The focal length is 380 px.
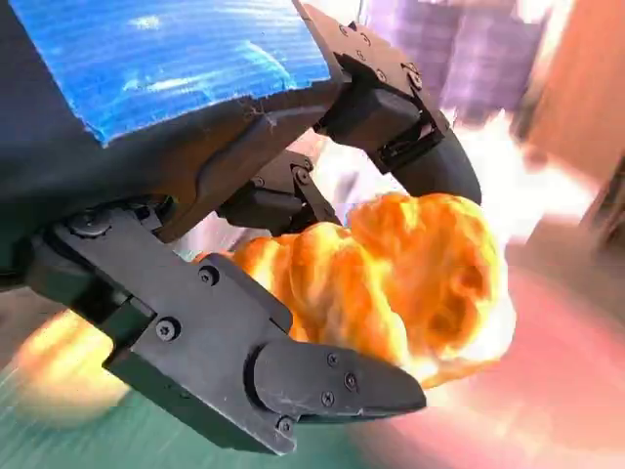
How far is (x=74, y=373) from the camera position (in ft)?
0.874

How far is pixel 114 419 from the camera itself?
250 millimetres

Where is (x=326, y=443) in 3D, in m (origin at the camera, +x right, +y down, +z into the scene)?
(0.010, 0.137, 0.253)

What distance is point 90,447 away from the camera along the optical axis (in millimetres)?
232

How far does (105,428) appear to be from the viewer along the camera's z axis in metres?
0.245

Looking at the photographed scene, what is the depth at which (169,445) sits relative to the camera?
240mm

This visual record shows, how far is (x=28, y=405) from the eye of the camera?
0.252m

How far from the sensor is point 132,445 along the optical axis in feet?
0.776

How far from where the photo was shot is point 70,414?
0.249 m

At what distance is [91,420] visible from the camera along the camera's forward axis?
9.73 inches
